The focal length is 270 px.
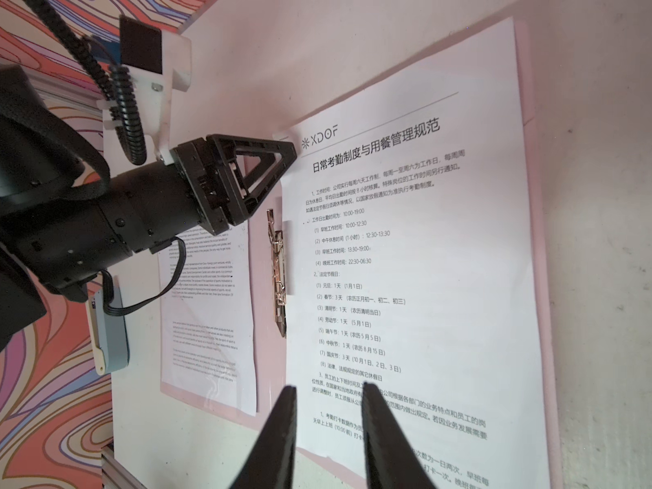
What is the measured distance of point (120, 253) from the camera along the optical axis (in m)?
0.203

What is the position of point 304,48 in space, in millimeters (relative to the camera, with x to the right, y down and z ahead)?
(-23, -191, 285)

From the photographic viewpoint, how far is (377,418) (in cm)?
7.5

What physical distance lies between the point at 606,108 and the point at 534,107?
3.5 centimetres

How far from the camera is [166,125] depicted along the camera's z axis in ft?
0.679

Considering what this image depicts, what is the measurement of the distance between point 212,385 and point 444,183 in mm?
370

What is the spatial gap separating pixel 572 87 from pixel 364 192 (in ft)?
0.485

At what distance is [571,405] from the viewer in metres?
0.168

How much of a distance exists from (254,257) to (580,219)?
0.949 ft

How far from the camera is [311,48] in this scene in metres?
0.280

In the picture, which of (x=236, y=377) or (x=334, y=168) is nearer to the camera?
(x=334, y=168)

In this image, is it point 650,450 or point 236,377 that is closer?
point 650,450

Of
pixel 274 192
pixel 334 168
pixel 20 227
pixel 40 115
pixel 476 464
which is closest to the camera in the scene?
pixel 40 115

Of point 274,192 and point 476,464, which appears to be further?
point 274,192

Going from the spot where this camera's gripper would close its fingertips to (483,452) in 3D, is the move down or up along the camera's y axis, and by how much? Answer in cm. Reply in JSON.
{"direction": "down", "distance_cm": 8.7}

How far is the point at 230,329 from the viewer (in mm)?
353

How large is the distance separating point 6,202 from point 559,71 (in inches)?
13.14

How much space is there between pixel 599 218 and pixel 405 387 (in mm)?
170

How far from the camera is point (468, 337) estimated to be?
0.199 meters

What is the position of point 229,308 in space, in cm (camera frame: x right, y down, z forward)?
(-12.4, 7.7, 35.4)

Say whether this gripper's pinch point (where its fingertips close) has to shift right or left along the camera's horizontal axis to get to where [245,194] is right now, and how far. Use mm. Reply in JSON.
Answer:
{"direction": "left", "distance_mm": 71}

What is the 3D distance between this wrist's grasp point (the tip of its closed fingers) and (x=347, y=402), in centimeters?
18.6

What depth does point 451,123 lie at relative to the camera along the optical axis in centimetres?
20.6

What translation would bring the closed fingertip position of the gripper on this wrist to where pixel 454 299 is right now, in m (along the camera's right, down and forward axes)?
(0.097, -0.012, 0.110)

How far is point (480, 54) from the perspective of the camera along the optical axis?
0.195 m

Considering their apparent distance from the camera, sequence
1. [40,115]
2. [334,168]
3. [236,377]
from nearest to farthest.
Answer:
[40,115] → [334,168] → [236,377]

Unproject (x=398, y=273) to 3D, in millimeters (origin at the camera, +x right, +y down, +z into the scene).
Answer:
(60, 23, 229)
